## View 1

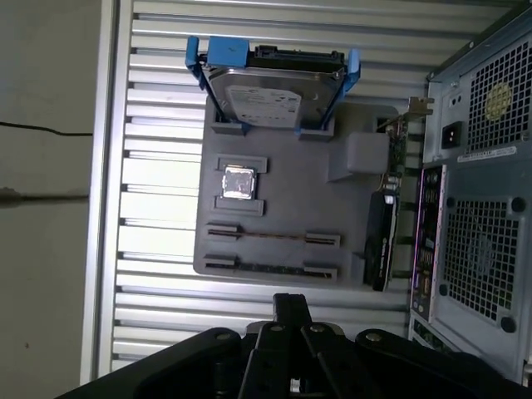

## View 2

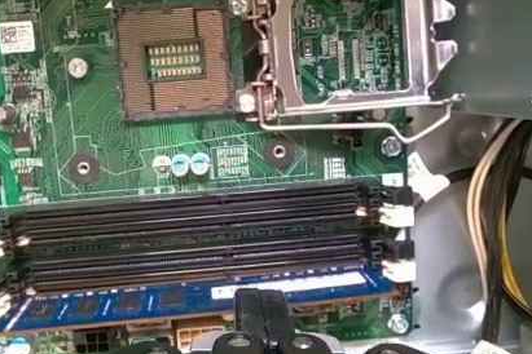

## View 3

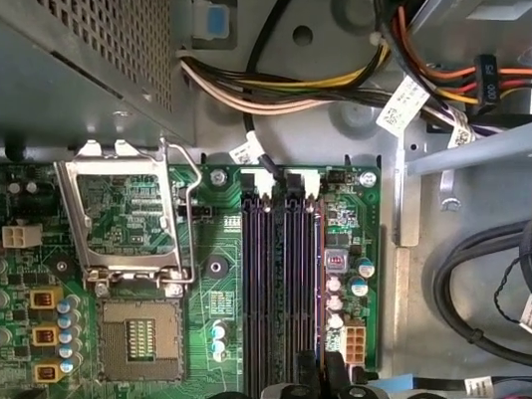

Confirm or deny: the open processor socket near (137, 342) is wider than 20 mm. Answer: Yes.
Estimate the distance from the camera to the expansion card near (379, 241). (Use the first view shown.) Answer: 300 mm.
